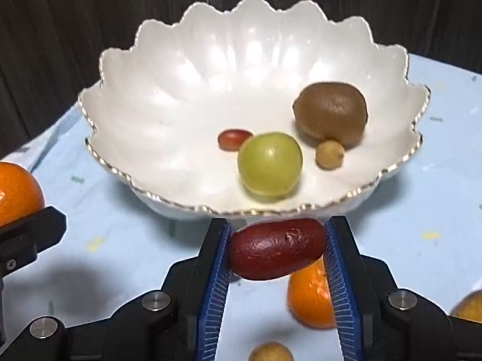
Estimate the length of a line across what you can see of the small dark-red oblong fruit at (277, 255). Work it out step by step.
True size: about 1.7 cm
Opposite edges: (273, 221), (280, 277)
Apparent size = sqrt((280 - 273)^2 + (277 - 221)^2) = 56 px
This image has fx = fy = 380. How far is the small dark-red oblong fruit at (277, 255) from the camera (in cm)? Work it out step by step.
Depth = focal length * true size / apparent size = 380 * 1.7 / 56 = 11.5 cm
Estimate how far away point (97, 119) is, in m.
0.28
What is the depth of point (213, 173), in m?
0.30
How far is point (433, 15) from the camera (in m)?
0.70
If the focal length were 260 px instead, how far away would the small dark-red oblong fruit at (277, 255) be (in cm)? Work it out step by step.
Depth = focal length * true size / apparent size = 260 * 1.7 / 56 = 7.9 cm
